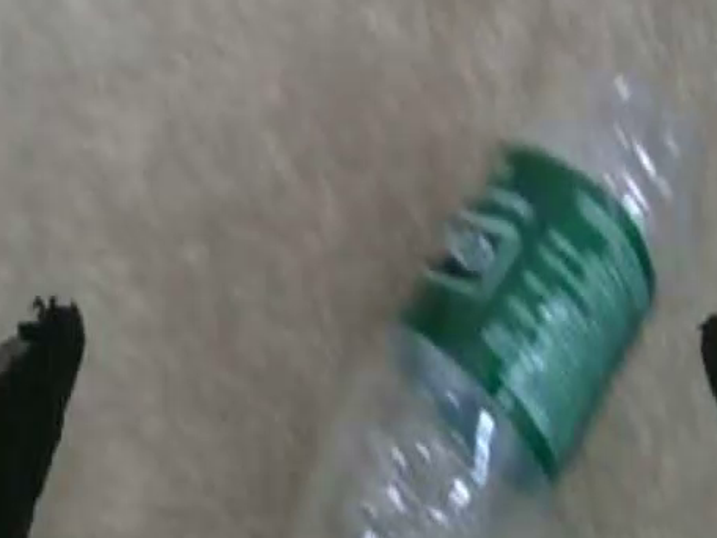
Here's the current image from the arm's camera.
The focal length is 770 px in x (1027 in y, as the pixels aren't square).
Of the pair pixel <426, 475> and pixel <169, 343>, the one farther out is pixel <169, 343>.
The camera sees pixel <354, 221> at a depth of 10.5 inches.
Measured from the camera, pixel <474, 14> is 11.4 inches away.
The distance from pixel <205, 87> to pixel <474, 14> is 4.0 inches.
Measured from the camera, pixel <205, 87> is 10.8 inches away.
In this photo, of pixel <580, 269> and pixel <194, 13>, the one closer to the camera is pixel <580, 269>.
